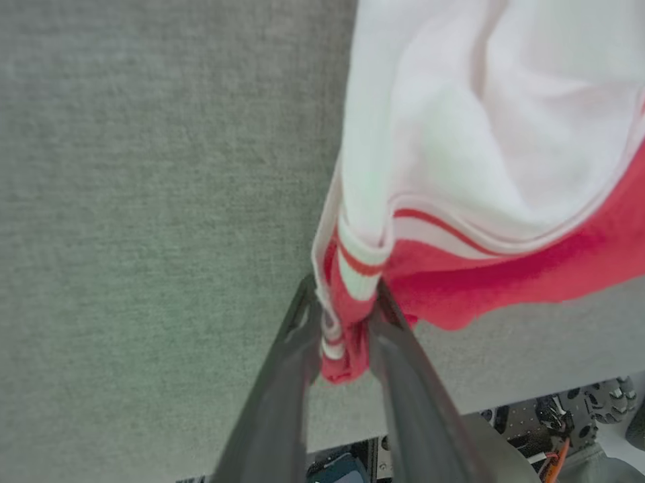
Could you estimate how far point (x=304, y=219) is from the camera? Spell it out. ninety-four millimetres
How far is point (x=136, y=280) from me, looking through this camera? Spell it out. ninety-eight millimetres
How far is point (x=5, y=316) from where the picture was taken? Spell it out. ninety-nine millimetres
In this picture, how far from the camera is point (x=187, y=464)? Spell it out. one hundred thirty-one millimetres
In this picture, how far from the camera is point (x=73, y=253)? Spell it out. ninety-three millimetres
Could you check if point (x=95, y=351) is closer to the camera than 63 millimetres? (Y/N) N
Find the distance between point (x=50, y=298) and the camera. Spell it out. ninety-eight millimetres
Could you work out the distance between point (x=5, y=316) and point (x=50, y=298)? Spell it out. fifteen millimetres
